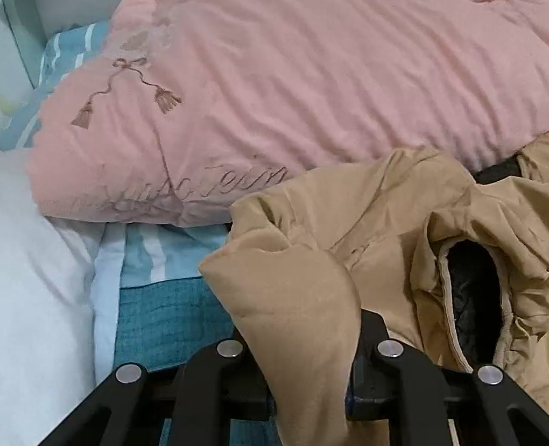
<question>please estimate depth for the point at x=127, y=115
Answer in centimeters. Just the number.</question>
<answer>23.0</answer>
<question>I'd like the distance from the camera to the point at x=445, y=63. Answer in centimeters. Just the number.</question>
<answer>23.4</answer>
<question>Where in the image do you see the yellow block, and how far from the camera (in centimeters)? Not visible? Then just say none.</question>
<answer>none</answer>
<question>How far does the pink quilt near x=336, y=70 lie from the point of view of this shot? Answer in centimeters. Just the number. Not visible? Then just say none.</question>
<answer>23.2</answer>
